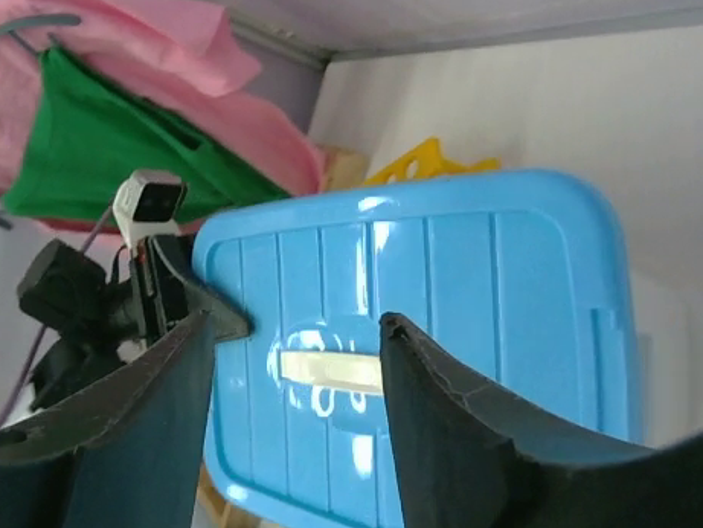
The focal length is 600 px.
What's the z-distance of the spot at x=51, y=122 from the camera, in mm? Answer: 622 millimetres.
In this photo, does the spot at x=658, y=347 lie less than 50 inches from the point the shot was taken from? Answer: Yes.
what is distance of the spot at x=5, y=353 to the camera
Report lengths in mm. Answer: 832 millimetres.
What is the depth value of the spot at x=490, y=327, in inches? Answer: 13.2 inches.
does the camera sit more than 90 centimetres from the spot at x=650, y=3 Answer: No.
